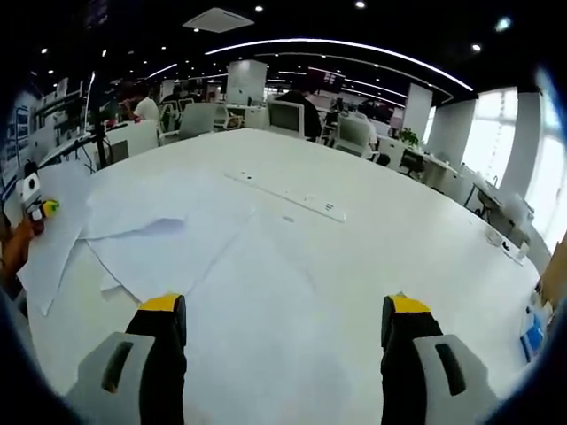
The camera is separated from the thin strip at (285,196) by thirty-nine centimetres.
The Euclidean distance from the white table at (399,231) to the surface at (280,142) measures sixty-three centimetres.
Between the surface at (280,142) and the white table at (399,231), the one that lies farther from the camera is the surface at (280,142).
